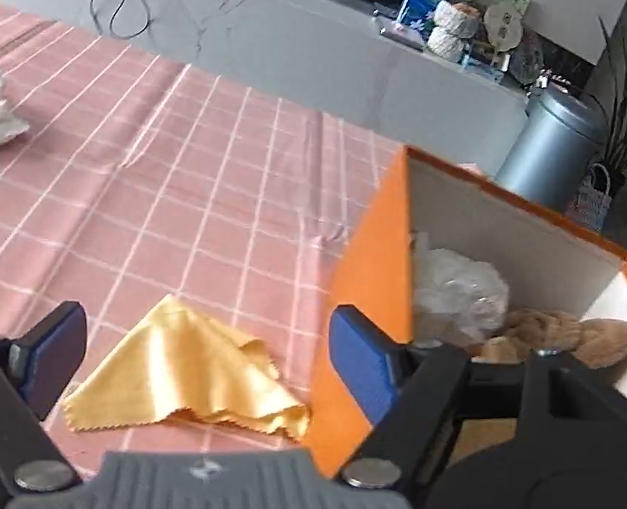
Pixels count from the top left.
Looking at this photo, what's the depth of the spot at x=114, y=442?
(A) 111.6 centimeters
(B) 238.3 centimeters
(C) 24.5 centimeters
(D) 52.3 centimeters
C
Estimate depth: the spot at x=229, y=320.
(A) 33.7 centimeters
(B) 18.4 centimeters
A
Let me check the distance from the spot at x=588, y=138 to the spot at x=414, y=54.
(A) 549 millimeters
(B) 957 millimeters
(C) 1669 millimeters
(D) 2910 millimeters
A
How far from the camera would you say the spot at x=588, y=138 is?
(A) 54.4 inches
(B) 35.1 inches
A
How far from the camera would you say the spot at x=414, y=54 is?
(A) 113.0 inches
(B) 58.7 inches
B
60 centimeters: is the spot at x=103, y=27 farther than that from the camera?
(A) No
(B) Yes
B
